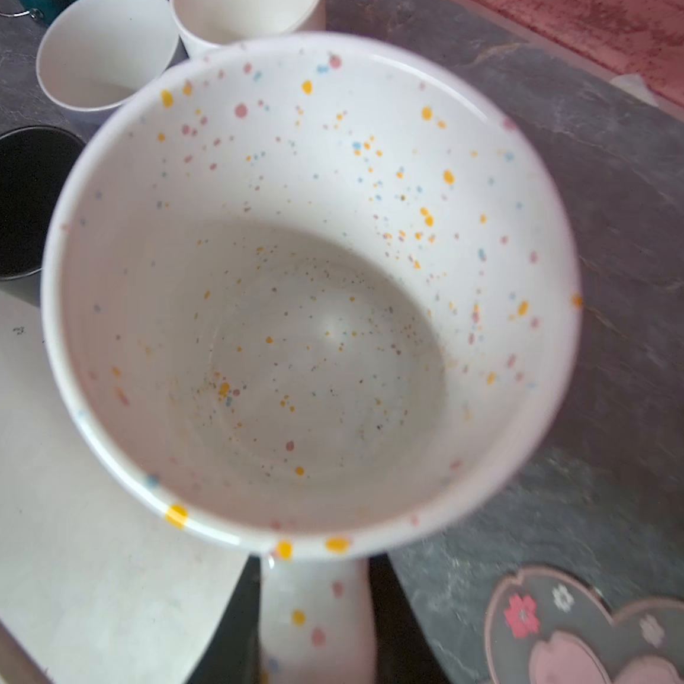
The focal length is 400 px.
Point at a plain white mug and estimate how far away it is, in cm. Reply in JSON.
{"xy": [228, 9], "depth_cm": 23.4}
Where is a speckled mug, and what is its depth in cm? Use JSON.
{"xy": [346, 176], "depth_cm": 10.3}
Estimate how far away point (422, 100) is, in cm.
8.1
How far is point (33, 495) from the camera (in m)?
0.248
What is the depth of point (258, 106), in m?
0.088
